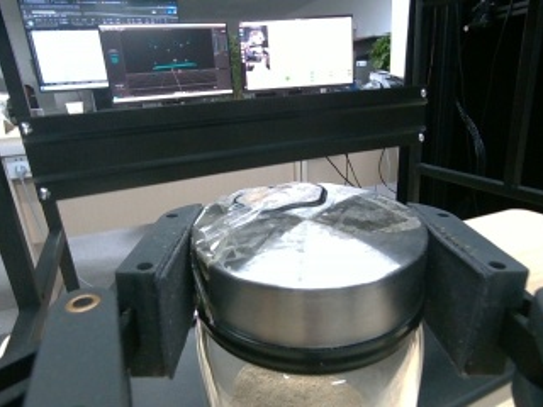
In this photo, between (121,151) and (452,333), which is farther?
(121,151)

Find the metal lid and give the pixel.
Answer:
[309,255]

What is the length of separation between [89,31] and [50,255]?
403.4 centimetres

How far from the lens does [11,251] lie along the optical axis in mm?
182

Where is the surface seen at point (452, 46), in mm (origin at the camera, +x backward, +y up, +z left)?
(-1316, 567, -654)

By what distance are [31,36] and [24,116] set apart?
159.99 inches

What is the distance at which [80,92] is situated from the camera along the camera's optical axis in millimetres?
3571

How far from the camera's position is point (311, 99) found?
1.182 ft

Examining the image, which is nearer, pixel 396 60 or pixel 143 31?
pixel 143 31

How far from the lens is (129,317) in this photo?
0.065m

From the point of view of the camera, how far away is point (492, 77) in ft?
4.194

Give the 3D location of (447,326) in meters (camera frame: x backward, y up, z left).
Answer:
(-0.075, -0.025, -0.036)

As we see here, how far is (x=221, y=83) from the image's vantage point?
1.929m

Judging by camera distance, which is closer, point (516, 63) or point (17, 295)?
point (17, 295)

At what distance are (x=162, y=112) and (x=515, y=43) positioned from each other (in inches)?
52.49

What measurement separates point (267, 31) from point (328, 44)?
0.328 metres

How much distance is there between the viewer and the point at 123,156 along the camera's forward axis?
30.4 centimetres

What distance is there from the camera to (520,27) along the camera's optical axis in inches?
45.77
